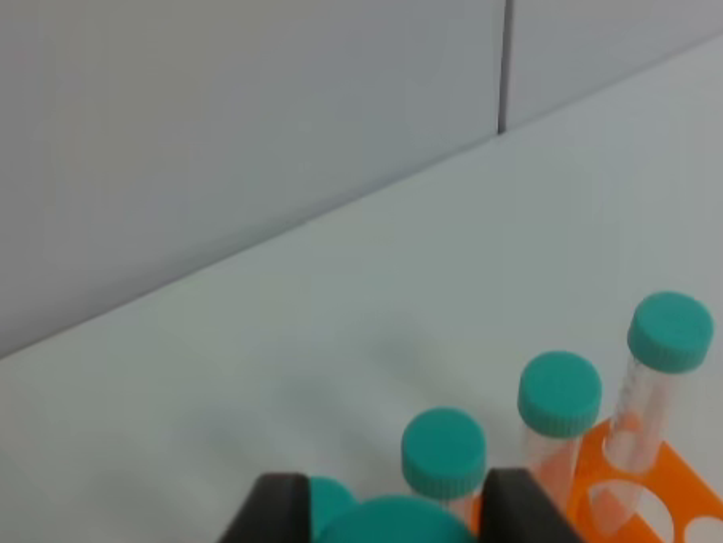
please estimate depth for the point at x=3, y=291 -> About 14.8 inches.
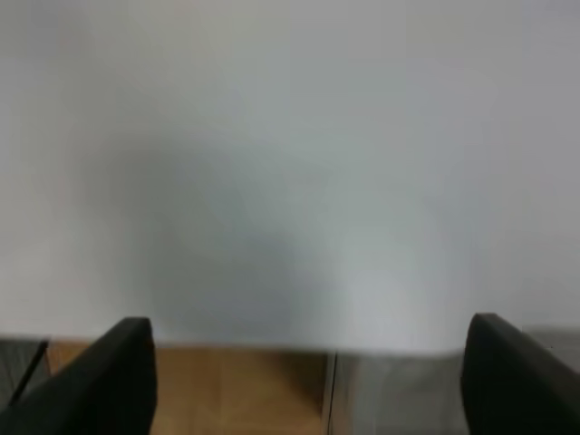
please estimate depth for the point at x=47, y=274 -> About 12.0 inches.
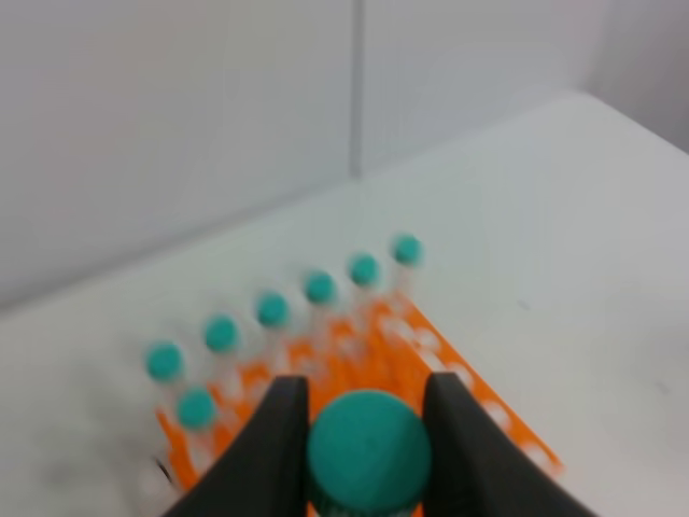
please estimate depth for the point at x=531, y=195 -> About 27.6 inches.
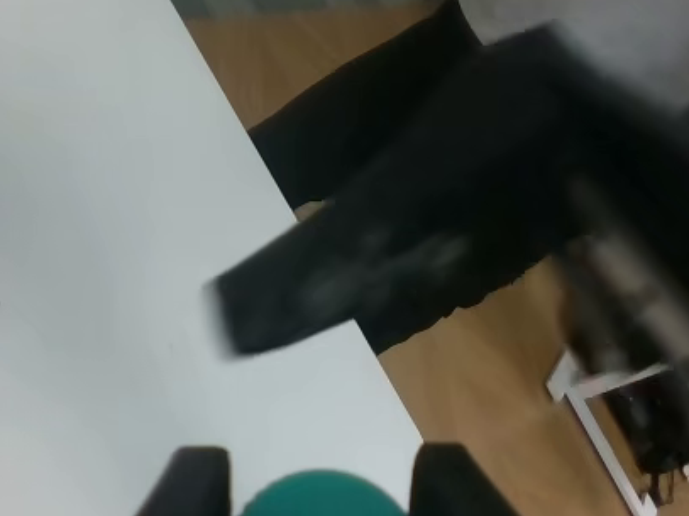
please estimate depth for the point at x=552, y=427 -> About 119.8 inches.
